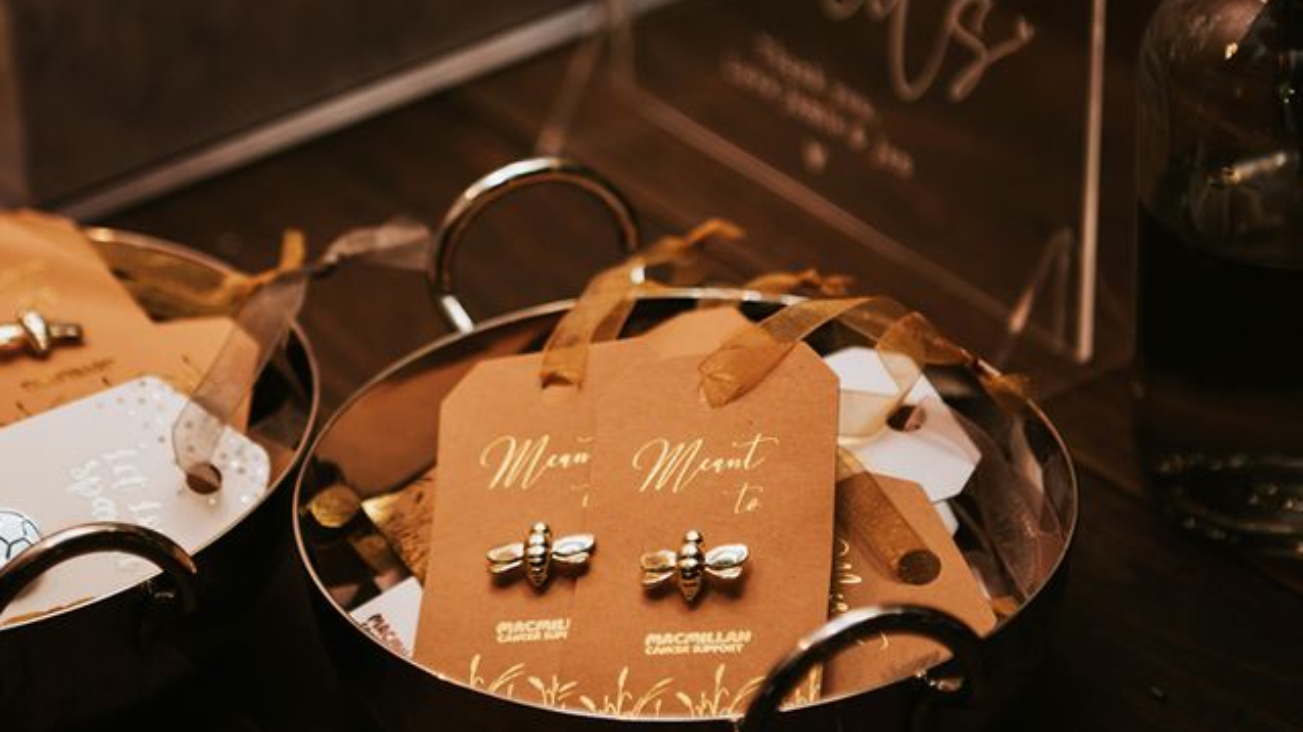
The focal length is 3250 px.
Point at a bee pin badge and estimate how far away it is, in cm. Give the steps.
Location: (538, 555)
Endpoints: (487, 565), (592, 544)
Span in the image = √((592 − 487)² + (565 − 544)²) = 107 px
Real span ≈ 2.5 cm
Distance from the camera = focal length × real span ÷ span in the image = 3250 × 2.5 ÷ 107 = 75.9 cm
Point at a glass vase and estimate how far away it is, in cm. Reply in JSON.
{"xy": [1228, 221], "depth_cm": 84.4}
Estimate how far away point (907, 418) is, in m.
0.809
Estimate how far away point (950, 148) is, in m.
1.038
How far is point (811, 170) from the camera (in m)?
1.080
